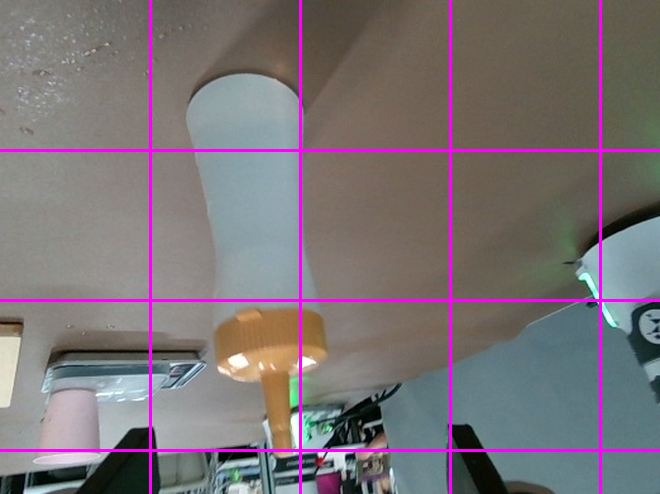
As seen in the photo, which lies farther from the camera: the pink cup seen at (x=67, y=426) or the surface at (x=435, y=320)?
The surface at (x=435, y=320).
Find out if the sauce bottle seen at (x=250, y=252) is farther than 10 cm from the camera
Yes.
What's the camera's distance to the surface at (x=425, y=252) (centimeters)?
Approximately 54.1 cm.
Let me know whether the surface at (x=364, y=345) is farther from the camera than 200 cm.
No.
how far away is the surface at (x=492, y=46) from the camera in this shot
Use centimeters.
Approximately 28.8 cm.
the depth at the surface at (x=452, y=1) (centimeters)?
Approximately 25.7 cm.
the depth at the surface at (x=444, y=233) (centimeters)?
Approximately 50.5 cm.
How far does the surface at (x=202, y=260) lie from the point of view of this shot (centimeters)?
Approximately 47.1 cm.
